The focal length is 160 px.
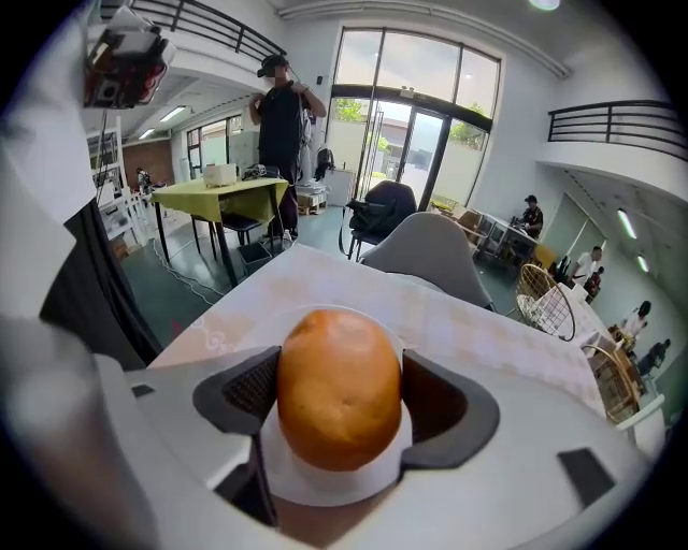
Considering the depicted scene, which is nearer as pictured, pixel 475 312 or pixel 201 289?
pixel 475 312

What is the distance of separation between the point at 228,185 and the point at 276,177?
0.45 metres

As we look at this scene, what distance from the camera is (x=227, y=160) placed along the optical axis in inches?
123.81

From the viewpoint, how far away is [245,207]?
1.17 meters

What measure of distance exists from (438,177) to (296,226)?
3.35m

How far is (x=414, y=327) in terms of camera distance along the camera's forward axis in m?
0.17

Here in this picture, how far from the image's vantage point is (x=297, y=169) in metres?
1.32

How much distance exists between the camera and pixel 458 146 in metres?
2.53

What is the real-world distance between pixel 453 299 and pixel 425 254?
0.46m

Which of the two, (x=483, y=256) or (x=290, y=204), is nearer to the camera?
(x=290, y=204)

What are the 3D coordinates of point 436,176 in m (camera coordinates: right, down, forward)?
(2.067, -2.101, 2.987)

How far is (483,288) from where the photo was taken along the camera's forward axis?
1.575ft

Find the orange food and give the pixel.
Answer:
[339, 387]

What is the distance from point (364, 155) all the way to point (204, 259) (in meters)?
3.63

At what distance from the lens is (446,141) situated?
2518 mm

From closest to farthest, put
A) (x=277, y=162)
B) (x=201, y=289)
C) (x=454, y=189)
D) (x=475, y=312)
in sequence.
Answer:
(x=475, y=312) < (x=201, y=289) < (x=277, y=162) < (x=454, y=189)

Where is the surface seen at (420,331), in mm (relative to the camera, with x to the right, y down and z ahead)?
(85, 66, 162)

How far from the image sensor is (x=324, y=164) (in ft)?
9.60
